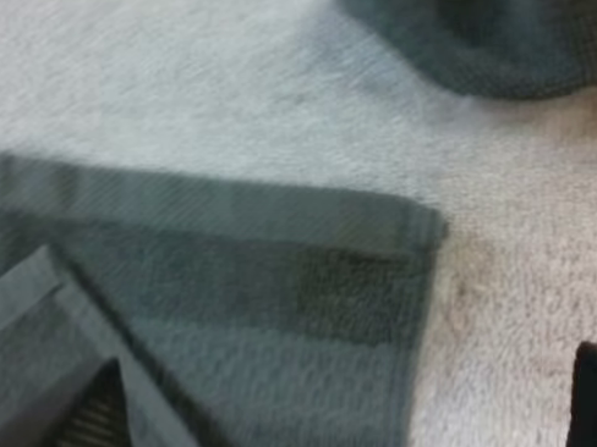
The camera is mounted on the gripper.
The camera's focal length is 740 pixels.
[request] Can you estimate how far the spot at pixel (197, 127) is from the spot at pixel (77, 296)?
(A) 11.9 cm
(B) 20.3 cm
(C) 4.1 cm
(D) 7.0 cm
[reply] D
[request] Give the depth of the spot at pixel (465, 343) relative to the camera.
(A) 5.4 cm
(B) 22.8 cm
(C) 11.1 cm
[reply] B
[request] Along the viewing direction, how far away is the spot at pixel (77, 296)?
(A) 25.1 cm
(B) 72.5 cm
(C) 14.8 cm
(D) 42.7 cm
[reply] A
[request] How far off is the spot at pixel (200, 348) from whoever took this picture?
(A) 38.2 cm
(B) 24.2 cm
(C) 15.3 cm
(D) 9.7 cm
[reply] B
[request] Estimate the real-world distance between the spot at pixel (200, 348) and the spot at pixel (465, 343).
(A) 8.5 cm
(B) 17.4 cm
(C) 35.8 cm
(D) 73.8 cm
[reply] A
